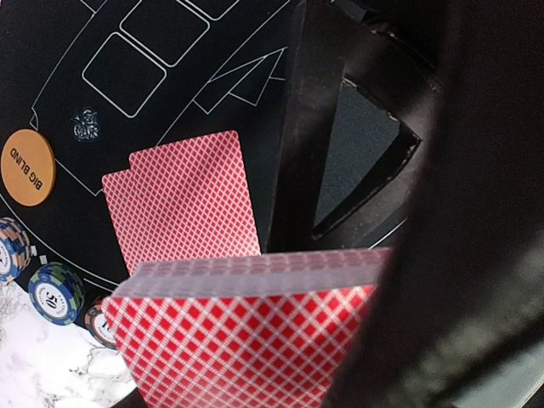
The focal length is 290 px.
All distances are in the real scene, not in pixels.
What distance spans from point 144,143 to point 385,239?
16.0 cm

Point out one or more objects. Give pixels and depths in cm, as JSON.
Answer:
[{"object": "orange button", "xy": [27, 167], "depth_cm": 13.1}]

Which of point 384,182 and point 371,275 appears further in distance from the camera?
point 384,182

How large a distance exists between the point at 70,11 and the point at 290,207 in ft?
0.590

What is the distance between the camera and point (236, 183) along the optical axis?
0.157 m

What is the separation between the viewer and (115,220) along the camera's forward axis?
0.499 feet

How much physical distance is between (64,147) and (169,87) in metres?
0.075

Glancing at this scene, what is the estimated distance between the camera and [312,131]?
0.068m

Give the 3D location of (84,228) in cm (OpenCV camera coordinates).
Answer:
(-12.0, 1.1, 15.1)

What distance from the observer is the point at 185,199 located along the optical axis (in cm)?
15.5

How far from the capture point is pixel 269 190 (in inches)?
6.33

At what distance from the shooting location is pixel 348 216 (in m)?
0.083

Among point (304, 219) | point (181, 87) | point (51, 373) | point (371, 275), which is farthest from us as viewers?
point (51, 373)

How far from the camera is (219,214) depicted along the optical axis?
16.0cm

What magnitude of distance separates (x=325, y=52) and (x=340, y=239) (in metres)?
0.053

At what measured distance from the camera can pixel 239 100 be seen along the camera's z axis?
0.146 metres

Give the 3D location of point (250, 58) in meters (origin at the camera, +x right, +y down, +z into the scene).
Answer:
(-0.015, -0.082, 0.140)

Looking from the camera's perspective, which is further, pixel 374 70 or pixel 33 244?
pixel 33 244
